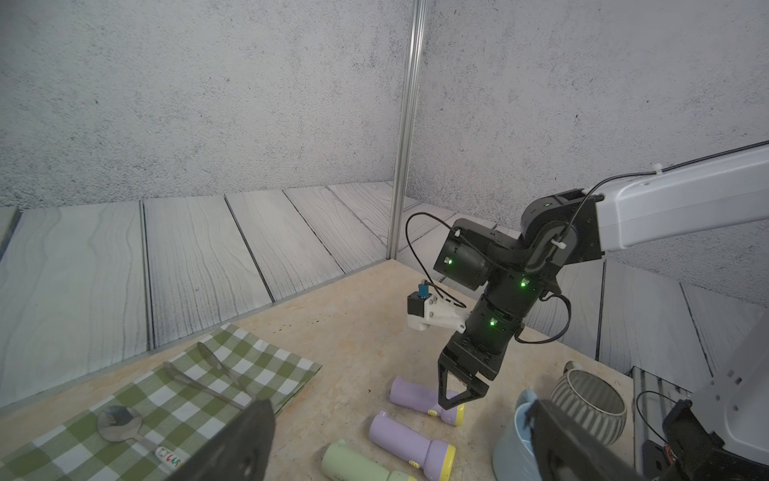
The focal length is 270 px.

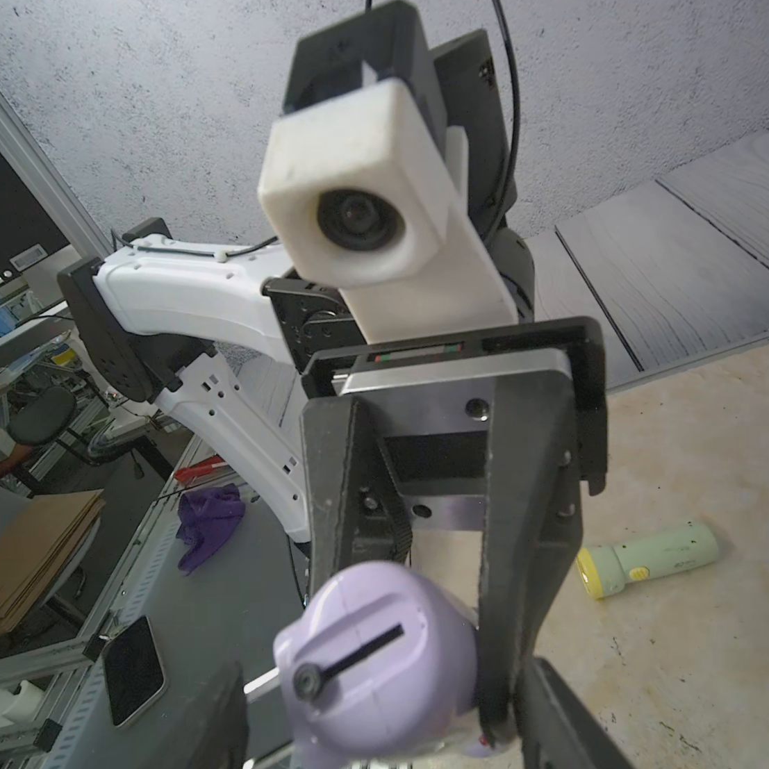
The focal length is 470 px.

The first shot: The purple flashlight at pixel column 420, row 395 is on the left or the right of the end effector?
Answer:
Right.
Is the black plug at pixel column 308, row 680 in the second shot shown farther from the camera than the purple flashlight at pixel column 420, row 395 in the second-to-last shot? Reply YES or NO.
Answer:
NO.
